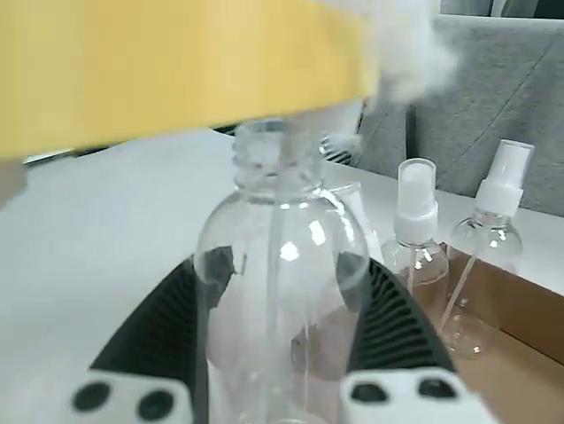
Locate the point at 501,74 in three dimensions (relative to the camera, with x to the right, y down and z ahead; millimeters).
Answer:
(221, -137, 398)

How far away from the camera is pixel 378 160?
568 mm

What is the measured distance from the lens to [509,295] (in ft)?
0.892

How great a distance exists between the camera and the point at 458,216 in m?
0.484

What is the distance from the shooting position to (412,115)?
509 millimetres

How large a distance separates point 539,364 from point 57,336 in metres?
0.362

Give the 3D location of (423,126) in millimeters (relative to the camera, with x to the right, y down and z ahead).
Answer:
(177, -107, 498)

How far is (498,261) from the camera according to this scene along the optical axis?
0.826 ft

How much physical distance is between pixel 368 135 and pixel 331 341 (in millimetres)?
498

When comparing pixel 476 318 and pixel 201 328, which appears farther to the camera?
pixel 476 318

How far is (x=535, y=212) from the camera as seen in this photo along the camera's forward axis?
18.22 inches

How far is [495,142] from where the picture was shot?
0.430 m

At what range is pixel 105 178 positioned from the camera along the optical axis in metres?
0.628

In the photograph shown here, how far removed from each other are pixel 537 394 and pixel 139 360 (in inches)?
11.00

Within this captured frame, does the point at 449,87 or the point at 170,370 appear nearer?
the point at 170,370

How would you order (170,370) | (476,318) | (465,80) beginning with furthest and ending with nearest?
(465,80) > (476,318) > (170,370)

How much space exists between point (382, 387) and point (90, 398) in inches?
2.11

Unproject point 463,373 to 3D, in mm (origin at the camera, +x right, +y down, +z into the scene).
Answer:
(127, 113, 278)

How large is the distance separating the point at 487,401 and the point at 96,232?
0.425m

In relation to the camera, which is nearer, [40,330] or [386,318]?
[386,318]

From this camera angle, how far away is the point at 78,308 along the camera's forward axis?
1.160 feet

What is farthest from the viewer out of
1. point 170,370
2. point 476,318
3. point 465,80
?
point 465,80

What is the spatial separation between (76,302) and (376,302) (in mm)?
335
